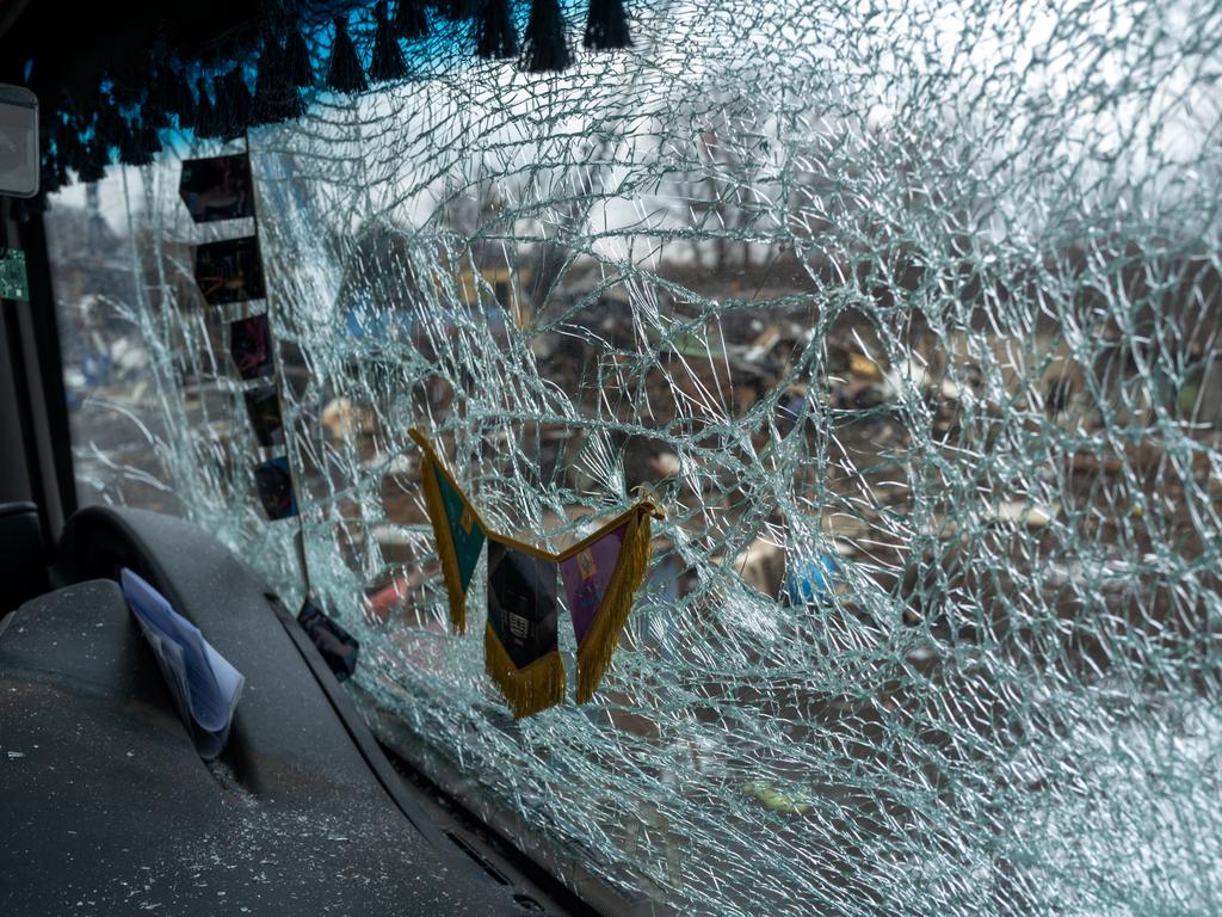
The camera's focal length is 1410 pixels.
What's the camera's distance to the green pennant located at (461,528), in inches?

Roughly 48.2 inches.

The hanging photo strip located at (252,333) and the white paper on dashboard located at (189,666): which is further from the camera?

Farther: the hanging photo strip

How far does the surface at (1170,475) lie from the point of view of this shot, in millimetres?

Its depth is about 823 millimetres.

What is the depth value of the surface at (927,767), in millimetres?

Roughly 949 millimetres from the viewpoint.

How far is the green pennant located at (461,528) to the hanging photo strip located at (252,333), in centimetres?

Straight line: 46.0 centimetres.

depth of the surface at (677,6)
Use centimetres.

It's about 101.9 centimetres away.

